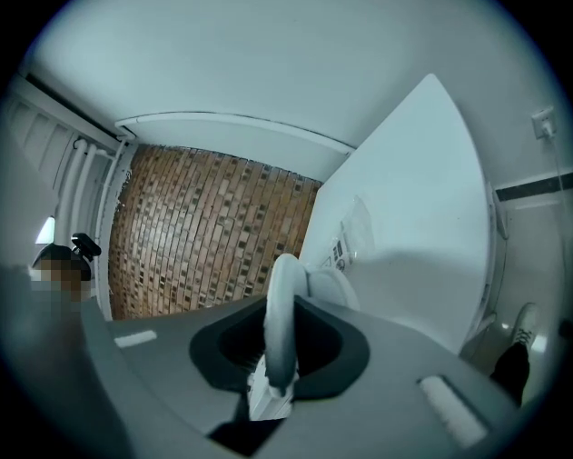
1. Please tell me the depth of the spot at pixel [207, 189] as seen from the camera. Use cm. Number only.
86
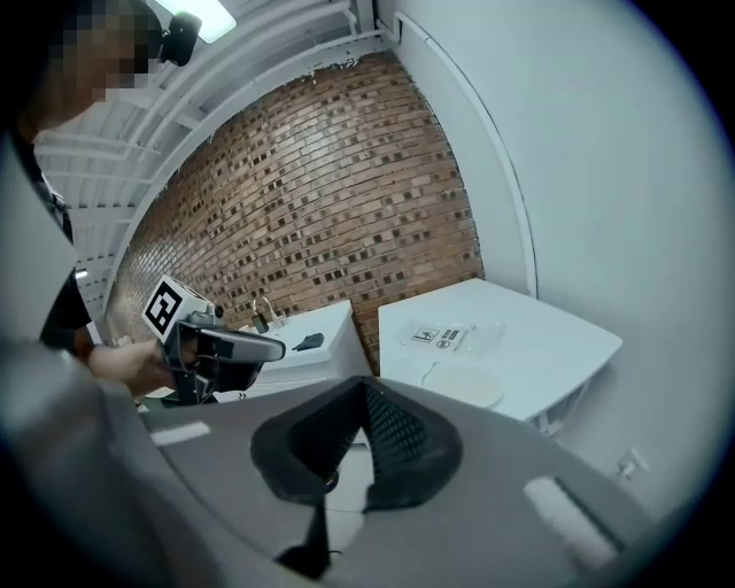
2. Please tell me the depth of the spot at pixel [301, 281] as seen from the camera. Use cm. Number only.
106
